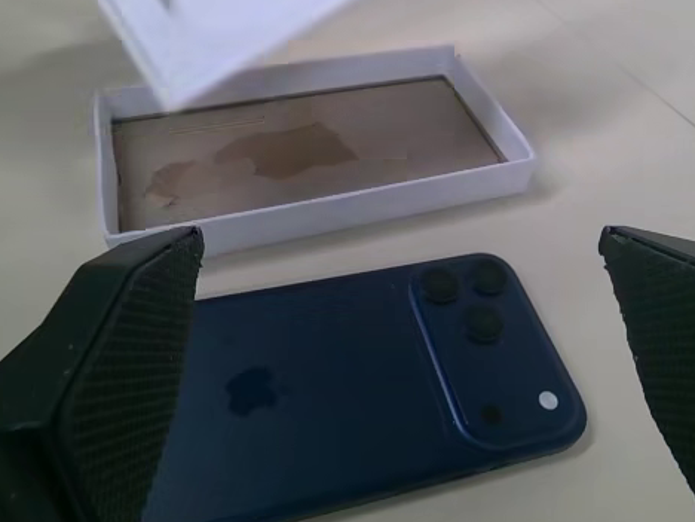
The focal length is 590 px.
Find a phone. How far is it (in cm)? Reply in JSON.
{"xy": [348, 391], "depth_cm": 17.9}
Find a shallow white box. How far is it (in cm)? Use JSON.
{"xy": [232, 232], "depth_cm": 21.8}
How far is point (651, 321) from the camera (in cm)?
8.6
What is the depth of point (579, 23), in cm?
35.1
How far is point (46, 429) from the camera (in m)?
0.054
